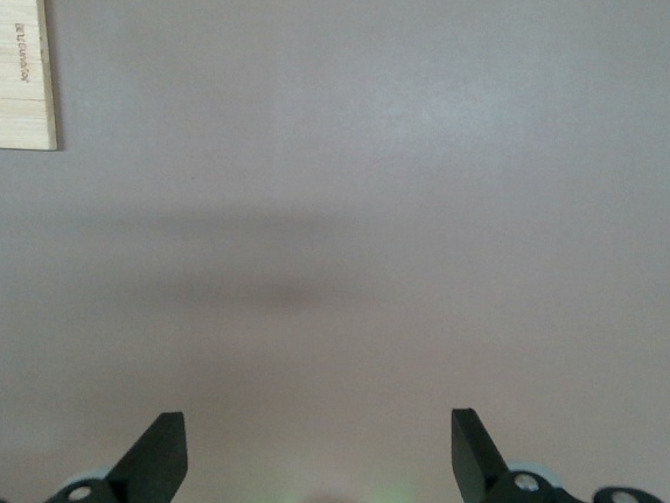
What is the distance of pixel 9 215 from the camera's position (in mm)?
647

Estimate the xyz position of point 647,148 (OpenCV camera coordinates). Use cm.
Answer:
(41.4, -13.7, 57.9)

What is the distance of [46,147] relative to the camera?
609 millimetres

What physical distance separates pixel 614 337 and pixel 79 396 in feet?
2.643

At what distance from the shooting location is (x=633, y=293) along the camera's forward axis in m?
0.622

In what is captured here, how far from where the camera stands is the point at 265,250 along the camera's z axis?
638 millimetres

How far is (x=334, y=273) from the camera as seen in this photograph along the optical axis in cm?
64.0

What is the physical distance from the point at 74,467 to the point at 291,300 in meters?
0.455

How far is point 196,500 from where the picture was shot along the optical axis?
0.731 metres

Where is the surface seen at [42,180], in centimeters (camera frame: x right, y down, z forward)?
(-40.4, -9.9, 63.4)

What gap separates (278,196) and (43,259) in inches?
13.93

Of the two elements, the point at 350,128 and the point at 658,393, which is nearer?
the point at 350,128

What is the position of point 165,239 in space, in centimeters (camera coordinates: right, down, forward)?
(-23.8, -1.7, 64.3)

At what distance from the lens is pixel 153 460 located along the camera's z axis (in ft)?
0.414

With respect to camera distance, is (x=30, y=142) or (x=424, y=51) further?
(x=30, y=142)

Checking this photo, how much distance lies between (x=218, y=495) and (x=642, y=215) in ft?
2.498

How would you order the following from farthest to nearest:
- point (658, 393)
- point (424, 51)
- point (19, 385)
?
point (19, 385), point (658, 393), point (424, 51)

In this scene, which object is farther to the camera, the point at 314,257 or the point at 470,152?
the point at 314,257

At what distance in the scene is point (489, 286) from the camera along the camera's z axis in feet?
2.071

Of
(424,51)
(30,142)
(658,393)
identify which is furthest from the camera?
(658,393)

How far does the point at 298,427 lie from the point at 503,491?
638 millimetres

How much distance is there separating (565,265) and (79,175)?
68.5cm

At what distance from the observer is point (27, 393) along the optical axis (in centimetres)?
70.6
